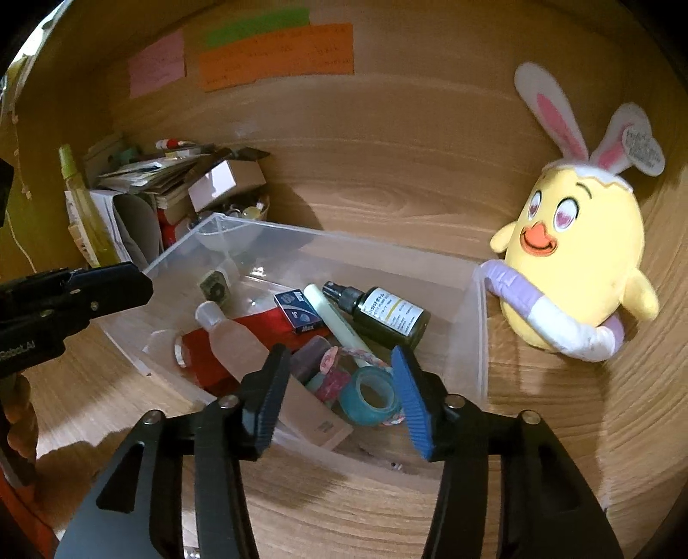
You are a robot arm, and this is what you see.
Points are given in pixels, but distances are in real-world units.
Give an estimate of the distance between point [300, 289] and point [391, 443]. Reply in plain English.
I get 17.2 cm.
hey which is further back, point [362, 112] or point [210, 329]
Reply in plain English.
Point [362, 112], by depth.
Tell which is farther away: point [488, 149] or point [391, 443]. Reply in plain English.
That would be point [488, 149].
Which one is more distant from the lens: point [300, 289] or point [314, 251]? Reply in plain English.
Point [300, 289] lies farther out.
Say how far point [488, 149] is from point [210, 329]. Reply in plain English.
31.7 cm
What's the range from the camera to point [221, 113]? Reply in plain English.
About 27.3 cm from the camera.
For the log: distance between point [314, 251] and point [221, 113]? Reply in plain English.
That's roughly 24.3 cm.
